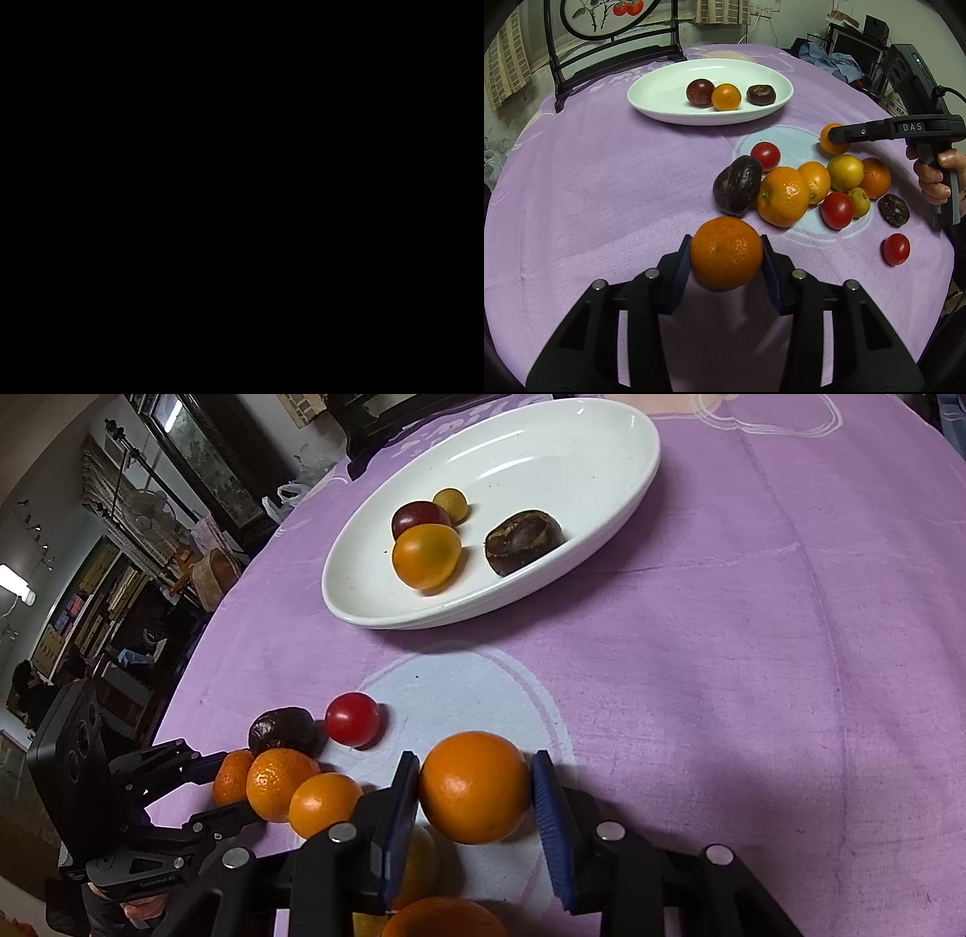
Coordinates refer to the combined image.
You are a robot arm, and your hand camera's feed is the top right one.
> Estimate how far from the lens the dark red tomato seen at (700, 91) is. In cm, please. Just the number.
21.1
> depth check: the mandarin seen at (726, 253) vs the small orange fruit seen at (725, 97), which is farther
small orange fruit
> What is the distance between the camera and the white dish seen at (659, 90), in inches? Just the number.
10.5
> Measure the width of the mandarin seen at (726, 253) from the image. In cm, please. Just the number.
4.2
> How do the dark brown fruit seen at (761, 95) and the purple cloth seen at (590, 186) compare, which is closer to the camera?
purple cloth
